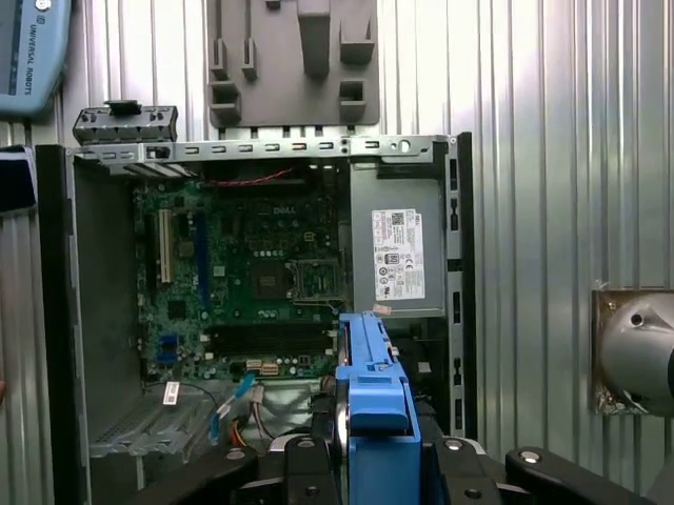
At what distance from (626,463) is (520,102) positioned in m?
0.479

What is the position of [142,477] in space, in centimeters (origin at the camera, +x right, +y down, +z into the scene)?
(-17.1, 19.3, 36.3)

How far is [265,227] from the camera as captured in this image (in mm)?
497

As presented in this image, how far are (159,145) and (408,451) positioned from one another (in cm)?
31.4

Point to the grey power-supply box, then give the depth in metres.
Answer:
[400,254], 0.359 metres

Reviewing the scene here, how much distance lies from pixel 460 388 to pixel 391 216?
0.159 m

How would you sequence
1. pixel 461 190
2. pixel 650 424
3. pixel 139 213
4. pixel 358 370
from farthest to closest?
pixel 650 424
pixel 139 213
pixel 461 190
pixel 358 370

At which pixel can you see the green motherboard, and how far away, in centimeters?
(243, 274), 49.8 centimeters

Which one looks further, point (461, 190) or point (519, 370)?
point (519, 370)

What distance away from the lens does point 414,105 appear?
0.515 metres

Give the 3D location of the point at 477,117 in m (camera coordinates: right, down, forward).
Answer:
(0.175, -0.175, 0.516)

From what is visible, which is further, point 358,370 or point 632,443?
point 632,443

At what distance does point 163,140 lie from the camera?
1.268 ft

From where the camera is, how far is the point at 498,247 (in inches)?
20.46

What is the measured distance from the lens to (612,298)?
51.7cm

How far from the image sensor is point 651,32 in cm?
51.8

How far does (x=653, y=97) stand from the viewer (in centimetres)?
51.9

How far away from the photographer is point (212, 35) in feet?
1.609

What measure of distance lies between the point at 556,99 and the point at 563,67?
4.1cm
